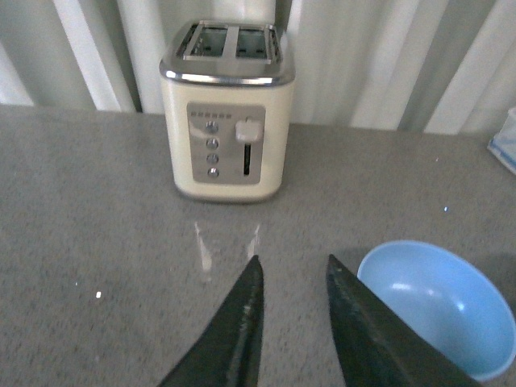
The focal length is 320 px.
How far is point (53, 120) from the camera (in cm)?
63.9
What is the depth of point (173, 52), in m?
0.388
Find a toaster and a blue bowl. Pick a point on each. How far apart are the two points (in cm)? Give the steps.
Toaster: pixel (243, 105), depth ≈ 36.8 cm
Blue bowl: pixel (436, 292), depth ≈ 35.8 cm
Gap in the image plane ≈ 30.3 cm
Depth gap = 36.8 - 35.8 = 1.0 cm
Distance = √(gap in the image plane² + depth gap²) = √(30.3² + 1.0²) = 30.3 cm
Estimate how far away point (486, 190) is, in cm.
55.7
